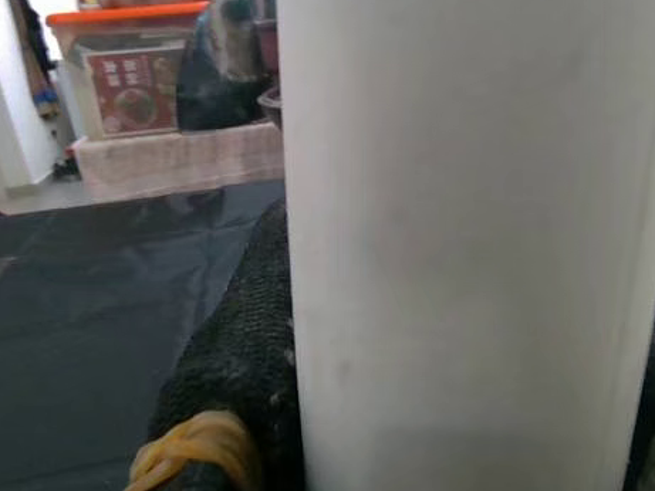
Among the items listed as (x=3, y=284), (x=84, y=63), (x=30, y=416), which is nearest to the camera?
(x=30, y=416)

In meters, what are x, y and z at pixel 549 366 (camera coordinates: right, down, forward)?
(0.024, 0.013, 0.059)

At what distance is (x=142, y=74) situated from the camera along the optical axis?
124.9 centimetres

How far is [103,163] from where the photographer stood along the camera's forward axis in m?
1.278

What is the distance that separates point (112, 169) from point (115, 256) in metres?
0.691

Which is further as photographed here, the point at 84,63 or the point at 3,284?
the point at 84,63

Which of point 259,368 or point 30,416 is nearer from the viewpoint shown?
point 259,368

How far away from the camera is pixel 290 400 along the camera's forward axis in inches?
2.46

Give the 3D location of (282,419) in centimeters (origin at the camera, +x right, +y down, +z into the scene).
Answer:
(-0.5, 1.8, 6.2)

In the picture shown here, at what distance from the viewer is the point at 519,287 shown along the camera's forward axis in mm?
58

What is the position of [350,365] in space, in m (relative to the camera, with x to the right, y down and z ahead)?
(0.003, 0.012, 0.059)

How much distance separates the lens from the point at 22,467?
0.377 m

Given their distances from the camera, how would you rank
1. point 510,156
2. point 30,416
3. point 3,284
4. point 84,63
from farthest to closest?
point 84,63
point 3,284
point 30,416
point 510,156

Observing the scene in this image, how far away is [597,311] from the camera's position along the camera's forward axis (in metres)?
0.059

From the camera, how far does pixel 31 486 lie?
36.1 centimetres

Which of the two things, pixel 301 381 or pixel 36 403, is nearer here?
pixel 301 381

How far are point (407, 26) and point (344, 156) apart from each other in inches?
0.58

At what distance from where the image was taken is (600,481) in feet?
0.198

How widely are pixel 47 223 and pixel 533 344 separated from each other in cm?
83.4

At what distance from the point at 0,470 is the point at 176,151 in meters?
0.985

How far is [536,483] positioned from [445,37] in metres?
0.046

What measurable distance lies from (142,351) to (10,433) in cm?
10.3

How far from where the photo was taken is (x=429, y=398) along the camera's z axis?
59 mm
